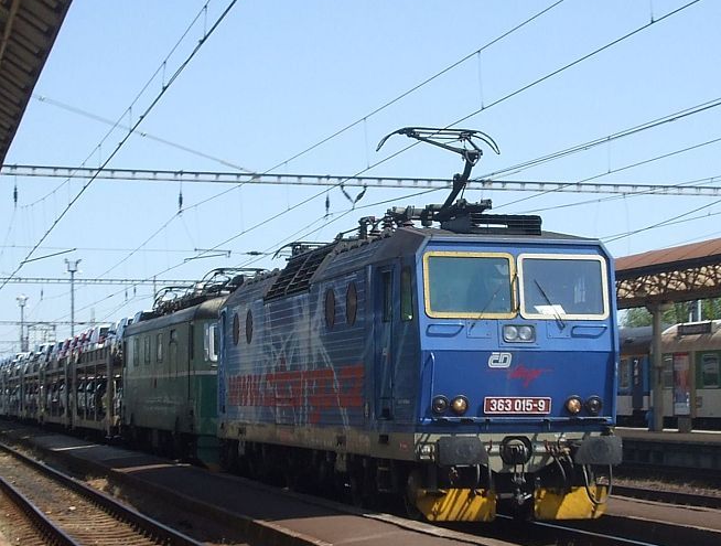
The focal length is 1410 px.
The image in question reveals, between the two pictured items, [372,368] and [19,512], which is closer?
[372,368]

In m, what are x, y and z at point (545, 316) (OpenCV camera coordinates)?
(1.99, 0.46, 15.09)

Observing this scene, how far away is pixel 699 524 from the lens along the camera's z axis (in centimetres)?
1579

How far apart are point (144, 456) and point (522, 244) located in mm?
19458

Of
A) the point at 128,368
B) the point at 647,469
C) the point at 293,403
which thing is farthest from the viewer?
the point at 128,368

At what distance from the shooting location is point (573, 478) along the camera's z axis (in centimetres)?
1499

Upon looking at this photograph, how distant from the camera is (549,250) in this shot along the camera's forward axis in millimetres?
15262

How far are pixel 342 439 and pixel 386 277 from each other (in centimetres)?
251

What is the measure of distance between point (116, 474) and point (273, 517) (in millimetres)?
10987

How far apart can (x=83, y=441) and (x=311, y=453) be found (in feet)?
84.3

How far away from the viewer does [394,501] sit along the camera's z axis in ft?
55.0

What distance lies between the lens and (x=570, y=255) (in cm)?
1536

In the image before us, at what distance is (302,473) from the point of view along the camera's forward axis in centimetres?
2013

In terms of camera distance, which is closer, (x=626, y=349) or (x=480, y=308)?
(x=480, y=308)

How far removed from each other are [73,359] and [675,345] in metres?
19.5

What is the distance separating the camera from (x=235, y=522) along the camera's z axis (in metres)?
16.9

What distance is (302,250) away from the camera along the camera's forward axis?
20.3m

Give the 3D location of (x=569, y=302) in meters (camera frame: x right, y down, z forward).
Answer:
(2.27, 0.32, 15.26)

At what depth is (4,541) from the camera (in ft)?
55.3

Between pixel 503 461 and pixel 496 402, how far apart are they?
2.08 feet

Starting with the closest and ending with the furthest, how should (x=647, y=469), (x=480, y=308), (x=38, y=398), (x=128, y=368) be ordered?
(x=480, y=308), (x=647, y=469), (x=128, y=368), (x=38, y=398)

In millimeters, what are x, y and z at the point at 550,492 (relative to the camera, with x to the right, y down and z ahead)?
(2036, 2349, 14987)
